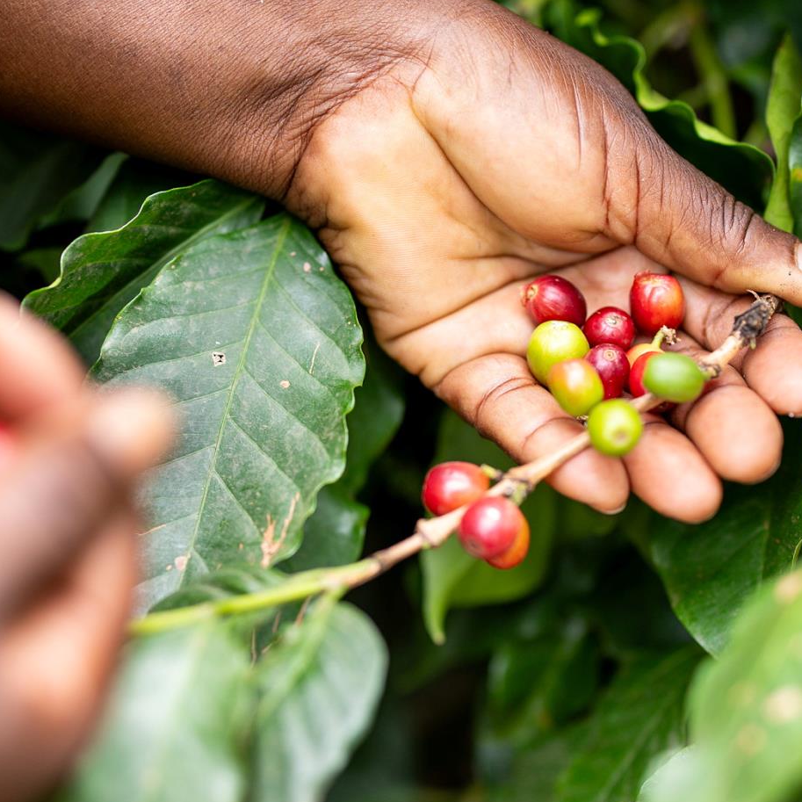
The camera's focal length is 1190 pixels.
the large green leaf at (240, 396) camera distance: 30.8 cm
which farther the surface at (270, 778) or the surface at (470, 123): the surface at (470, 123)
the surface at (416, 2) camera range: 34.5 cm
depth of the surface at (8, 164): 41.9 cm
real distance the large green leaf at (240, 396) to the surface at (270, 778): 10.7 cm
